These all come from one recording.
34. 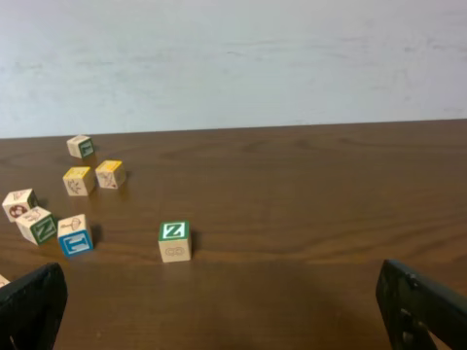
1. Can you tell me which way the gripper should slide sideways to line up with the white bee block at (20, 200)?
left
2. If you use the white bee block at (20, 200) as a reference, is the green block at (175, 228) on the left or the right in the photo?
right
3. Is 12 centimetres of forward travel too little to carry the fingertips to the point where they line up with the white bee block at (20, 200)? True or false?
true
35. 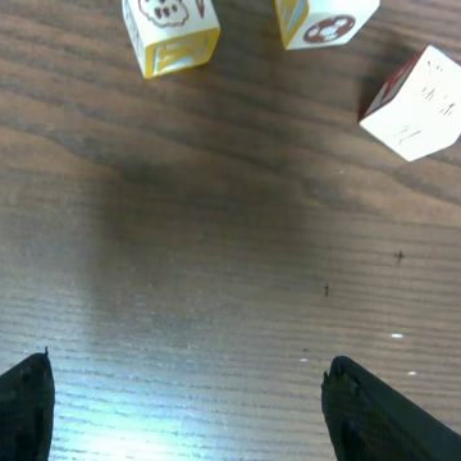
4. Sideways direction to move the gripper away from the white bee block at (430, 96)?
left
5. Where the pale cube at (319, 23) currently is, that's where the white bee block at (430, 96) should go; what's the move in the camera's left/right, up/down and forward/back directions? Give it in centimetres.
left: 4.2, up: 3.2, forward: 0.7
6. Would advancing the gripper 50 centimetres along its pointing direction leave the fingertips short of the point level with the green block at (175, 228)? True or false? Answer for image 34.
false
